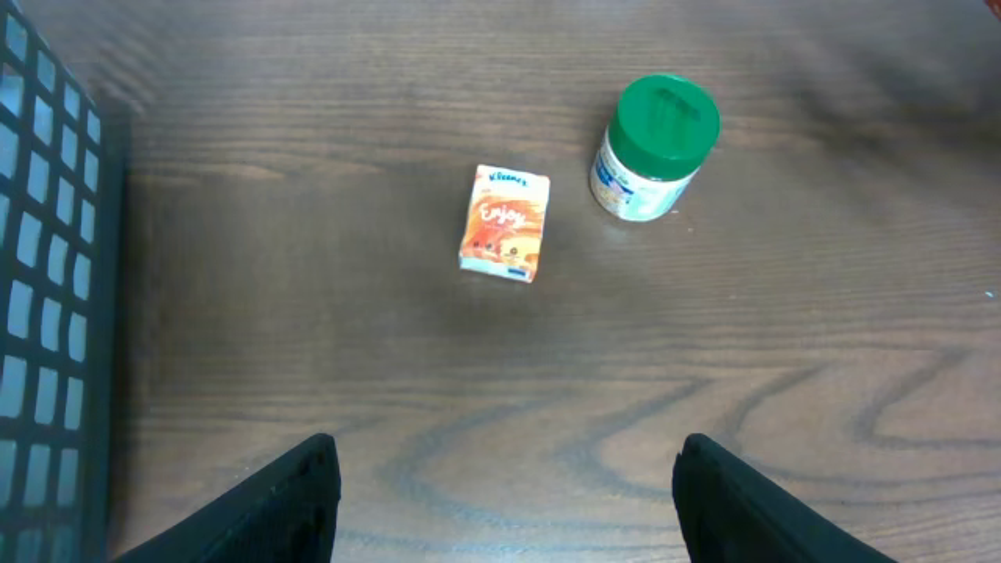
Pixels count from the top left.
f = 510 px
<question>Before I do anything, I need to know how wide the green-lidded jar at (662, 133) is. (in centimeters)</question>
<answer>6.1 cm</answer>
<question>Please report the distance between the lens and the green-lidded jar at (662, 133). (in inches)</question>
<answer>12.2 in</answer>
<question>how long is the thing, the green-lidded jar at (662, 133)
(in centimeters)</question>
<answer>9.9 cm</answer>
